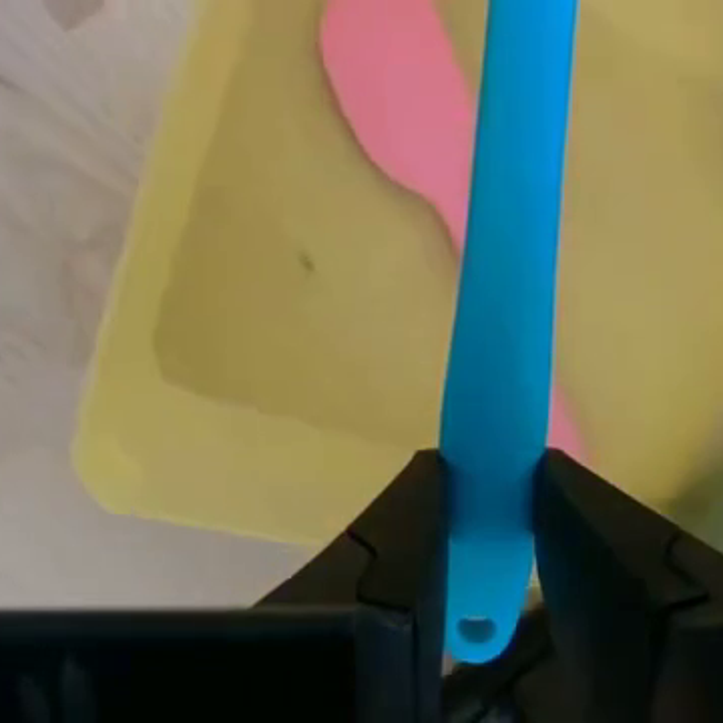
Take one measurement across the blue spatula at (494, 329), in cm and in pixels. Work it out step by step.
Real size ≈ 1.5 cm
Edges: (455, 327), (553, 334)
Size in pixels = √((553 − 455)² + (334 − 327)²) = 98 px
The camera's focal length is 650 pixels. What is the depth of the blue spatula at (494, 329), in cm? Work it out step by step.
Depth = focal length × real size ÷ size in pixels = 650 × 1.5 ÷ 98 = 9.9 cm
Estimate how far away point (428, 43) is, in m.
0.208
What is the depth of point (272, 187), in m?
0.212
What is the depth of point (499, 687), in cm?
30.1
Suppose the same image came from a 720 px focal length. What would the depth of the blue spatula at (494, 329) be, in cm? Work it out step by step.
Depth = focal length × real size ÷ size in pixels = 720 × 1.5 ÷ 98 = 11.0 cm
